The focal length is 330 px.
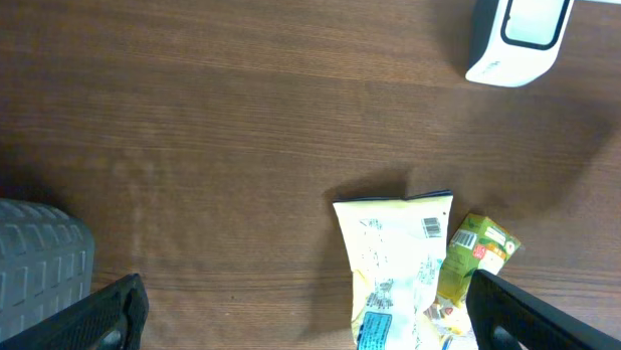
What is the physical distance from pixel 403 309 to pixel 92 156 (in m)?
0.392

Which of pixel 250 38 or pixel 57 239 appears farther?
pixel 250 38

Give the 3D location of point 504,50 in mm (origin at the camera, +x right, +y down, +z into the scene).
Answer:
(229, -147, 382)

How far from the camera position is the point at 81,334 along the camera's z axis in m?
0.070

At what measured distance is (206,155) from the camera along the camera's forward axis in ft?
1.291

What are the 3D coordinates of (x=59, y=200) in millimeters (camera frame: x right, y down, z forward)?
(-288, 29, 370)

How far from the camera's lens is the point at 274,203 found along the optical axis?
39.8cm

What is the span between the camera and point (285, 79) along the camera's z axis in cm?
41.3

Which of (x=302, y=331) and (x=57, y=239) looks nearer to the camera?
(x=57, y=239)

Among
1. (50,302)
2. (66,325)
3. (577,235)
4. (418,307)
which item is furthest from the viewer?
(577,235)

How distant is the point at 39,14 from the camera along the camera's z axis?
0.385 meters

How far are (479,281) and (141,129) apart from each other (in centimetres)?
39.7

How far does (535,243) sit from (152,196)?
493 mm

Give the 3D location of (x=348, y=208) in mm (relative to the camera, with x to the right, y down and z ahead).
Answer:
(44, 39, 382)

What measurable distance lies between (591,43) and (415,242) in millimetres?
414

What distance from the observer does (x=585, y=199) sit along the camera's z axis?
0.447 meters

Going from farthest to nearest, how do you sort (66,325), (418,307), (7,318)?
(418,307)
(7,318)
(66,325)

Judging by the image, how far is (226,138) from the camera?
398 mm

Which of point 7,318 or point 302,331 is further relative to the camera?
point 302,331

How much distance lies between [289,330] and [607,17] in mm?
627

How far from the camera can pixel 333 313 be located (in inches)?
15.50

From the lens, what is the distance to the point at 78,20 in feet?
1.279

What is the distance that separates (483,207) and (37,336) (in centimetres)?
46.2
